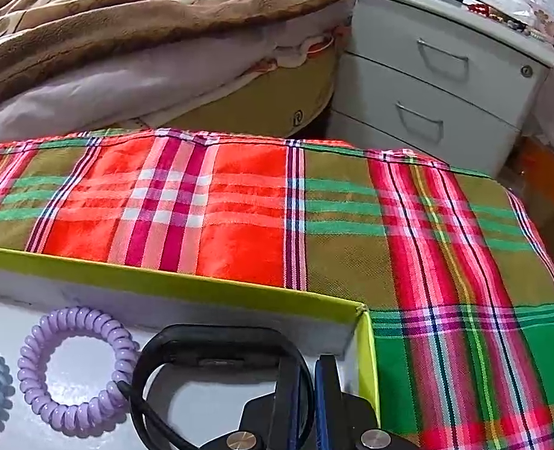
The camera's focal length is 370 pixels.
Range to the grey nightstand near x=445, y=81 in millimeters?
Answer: 607 millimetres.
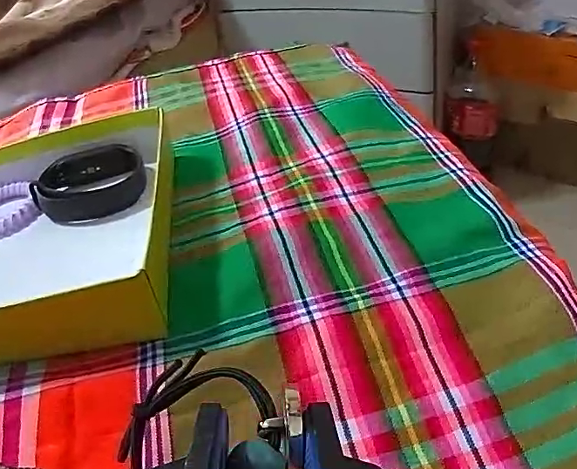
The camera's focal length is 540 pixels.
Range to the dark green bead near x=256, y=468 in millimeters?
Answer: 114 millimetres.
